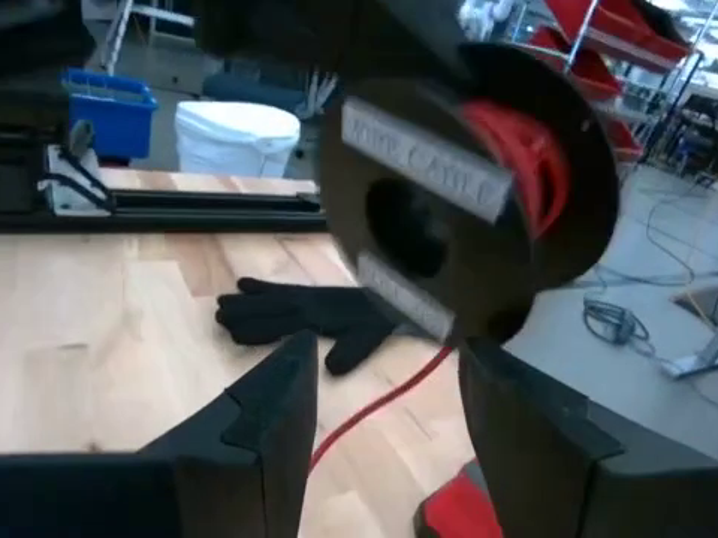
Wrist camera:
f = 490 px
Camera-wise, the spool at (x=468, y=166) or the red box at (x=621, y=36), which is closer?
[a] the red box [b] the spool

[b]

narrower than 0.033m, the spool at (x=468, y=166)?
[a] Yes [b] No

[b]

Please give distance of the red box at (x=621, y=36) from the spool at (x=468, y=166).
[a] 1.68m [b] 0.47m [c] 3.15m [d] 0.89m

[c]

